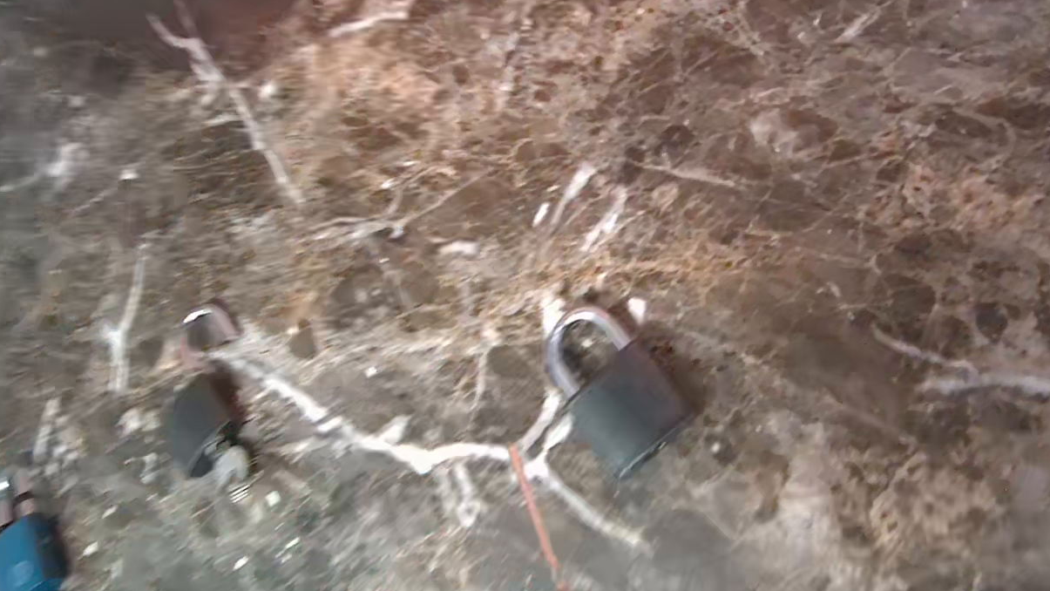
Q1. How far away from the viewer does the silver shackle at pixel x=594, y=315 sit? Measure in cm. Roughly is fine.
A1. ~19 cm.

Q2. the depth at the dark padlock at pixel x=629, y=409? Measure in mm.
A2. ~175 mm.

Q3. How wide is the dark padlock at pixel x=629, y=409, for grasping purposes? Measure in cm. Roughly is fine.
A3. ~3 cm.

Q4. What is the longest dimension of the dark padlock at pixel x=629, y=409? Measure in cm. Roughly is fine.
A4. ~5 cm.

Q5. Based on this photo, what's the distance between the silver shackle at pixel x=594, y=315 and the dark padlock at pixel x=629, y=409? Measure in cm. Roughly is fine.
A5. ~3 cm.

